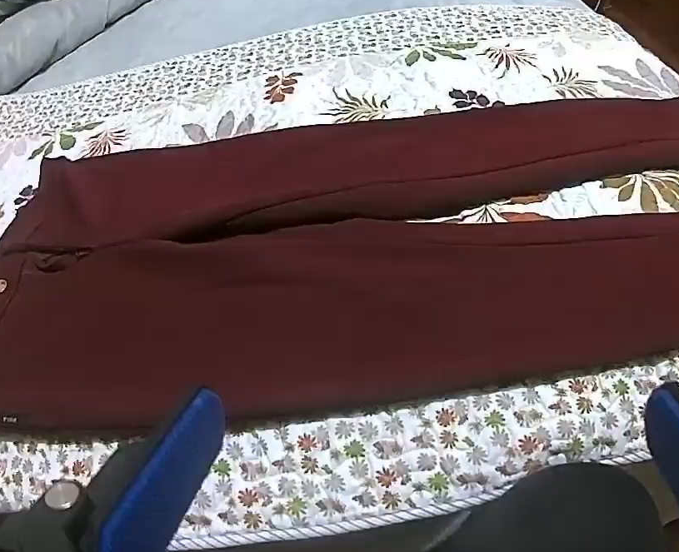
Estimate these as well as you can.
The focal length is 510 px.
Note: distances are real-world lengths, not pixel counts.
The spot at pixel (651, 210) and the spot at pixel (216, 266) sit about 413 mm from each other.
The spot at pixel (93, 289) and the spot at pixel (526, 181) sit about 432 mm from each other.
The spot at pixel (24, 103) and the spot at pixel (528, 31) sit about 948 mm from each other.
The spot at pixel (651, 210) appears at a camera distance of 424 mm.
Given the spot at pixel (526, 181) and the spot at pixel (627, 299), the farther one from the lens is the spot at pixel (526, 181).
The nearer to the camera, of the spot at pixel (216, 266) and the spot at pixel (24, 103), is the spot at pixel (216, 266).
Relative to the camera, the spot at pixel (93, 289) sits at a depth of 449 mm.
